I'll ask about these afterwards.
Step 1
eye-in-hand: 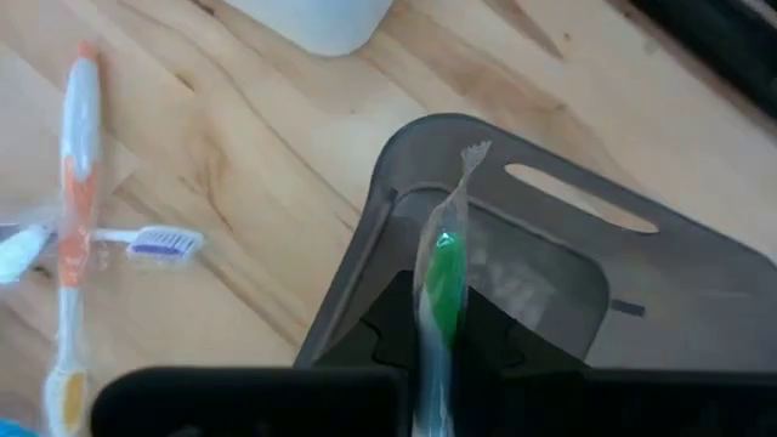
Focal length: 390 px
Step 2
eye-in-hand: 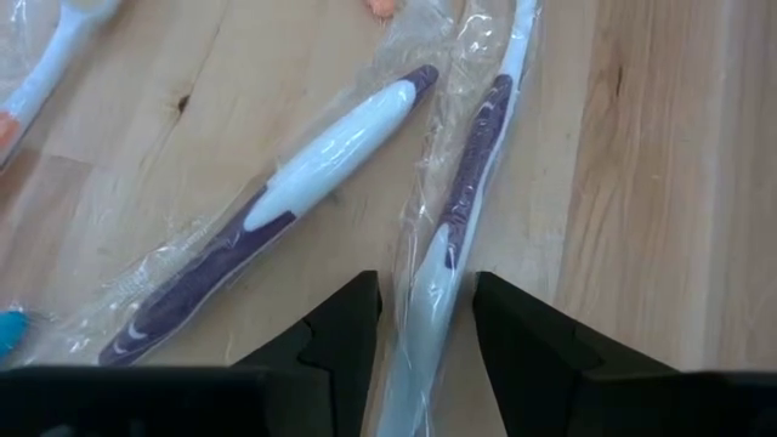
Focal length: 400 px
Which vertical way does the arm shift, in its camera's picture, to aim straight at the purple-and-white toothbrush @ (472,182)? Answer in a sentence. In image space, the end effector points at the purple-and-white toothbrush @ (472,182) after moving up.
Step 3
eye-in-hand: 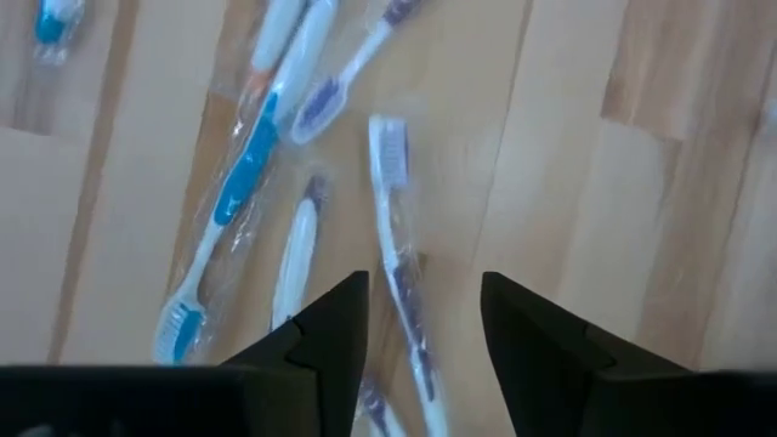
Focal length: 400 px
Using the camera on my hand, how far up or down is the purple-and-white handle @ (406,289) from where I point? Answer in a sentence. The TCP, moving up or down in the tool frame to center on the purple-and-white handle @ (406,289), needs to go 3.5 centimetres down.
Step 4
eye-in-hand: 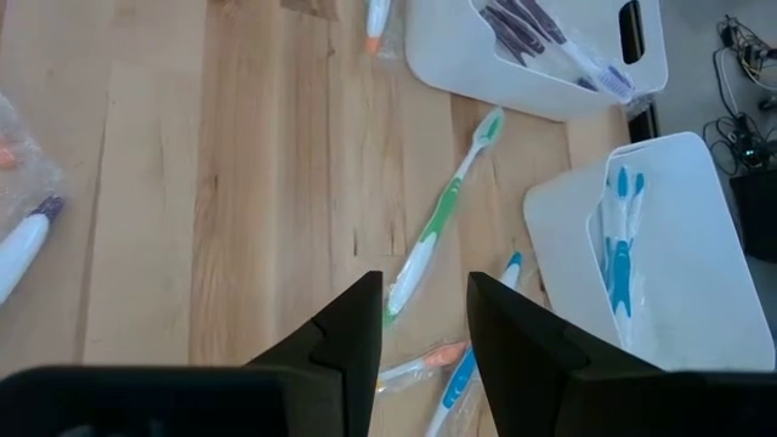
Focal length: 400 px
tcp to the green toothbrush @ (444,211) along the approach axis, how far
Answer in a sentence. The approach-axis offset between the TCP and the green toothbrush @ (444,211) is 17.2 centimetres.
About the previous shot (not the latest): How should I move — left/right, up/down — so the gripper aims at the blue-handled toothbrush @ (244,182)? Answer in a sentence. The sideways and vertical offset from the gripper's axis to the blue-handled toothbrush @ (244,182) is 7.2 centimetres to the left and 1.2 centimetres up.
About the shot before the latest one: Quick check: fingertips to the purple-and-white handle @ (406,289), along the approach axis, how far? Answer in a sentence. The purple-and-white handle @ (406,289) lies ahead of the gripper tips, along the gripper axis, by 5.9 centimetres.
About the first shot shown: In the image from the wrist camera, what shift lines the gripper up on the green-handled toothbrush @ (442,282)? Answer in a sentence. Before approaching the green-handled toothbrush @ (442,282), the arm must first move 0.1 centimetres to the right and 1.2 centimetres up.
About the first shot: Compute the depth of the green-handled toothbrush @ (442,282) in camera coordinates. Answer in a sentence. The camera sees the green-handled toothbrush @ (442,282) at a depth of 8.8 centimetres.
